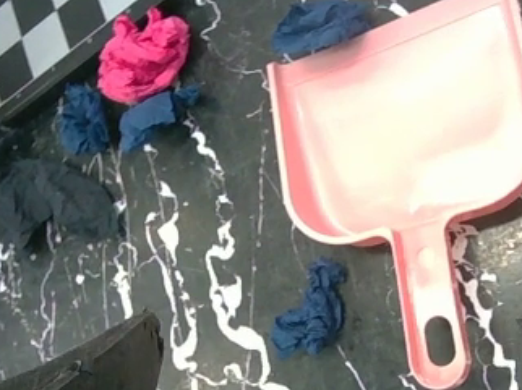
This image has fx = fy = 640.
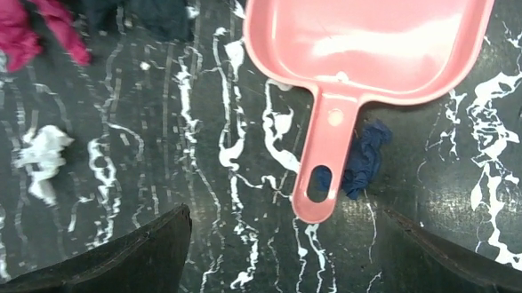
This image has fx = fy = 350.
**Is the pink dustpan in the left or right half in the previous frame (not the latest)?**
right

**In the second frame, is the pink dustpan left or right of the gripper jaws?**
right

